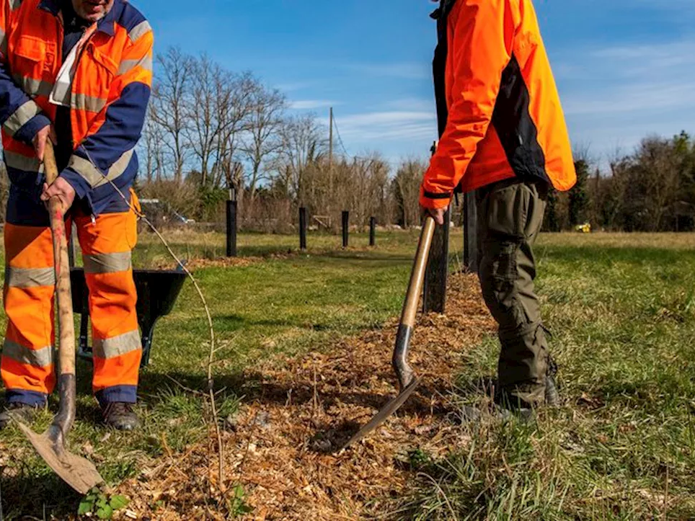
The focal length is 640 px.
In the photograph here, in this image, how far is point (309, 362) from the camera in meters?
4.24

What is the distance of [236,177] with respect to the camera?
42.7m

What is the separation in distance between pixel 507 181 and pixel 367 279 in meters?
8.38

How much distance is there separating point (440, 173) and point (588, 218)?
46.6 m

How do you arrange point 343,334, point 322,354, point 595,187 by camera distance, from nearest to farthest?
point 322,354 → point 343,334 → point 595,187

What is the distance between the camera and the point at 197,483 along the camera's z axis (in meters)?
2.21

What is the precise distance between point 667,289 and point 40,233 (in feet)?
22.0

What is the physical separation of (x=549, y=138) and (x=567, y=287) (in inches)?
184

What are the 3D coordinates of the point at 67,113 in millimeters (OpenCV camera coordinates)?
(-1306, -686, 2959)

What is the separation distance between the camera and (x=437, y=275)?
5.93m

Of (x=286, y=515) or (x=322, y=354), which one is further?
(x=322, y=354)

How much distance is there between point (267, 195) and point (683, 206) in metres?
28.0

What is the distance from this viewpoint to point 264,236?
2665 centimetres

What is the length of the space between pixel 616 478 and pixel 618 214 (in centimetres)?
4691

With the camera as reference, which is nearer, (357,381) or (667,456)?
(667,456)

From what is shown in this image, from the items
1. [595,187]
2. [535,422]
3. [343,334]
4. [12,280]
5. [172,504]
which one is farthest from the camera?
[595,187]

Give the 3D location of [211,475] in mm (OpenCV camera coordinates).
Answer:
(-477, 753, 2241)

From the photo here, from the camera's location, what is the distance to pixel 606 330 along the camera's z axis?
194 inches

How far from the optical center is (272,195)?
3510 centimetres

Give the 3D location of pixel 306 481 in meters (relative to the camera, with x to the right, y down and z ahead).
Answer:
(-0.15, 0.81, 2.37)

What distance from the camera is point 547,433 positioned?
242 centimetres

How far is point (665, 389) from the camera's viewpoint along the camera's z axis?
340 centimetres

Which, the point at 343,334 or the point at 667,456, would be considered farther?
the point at 343,334
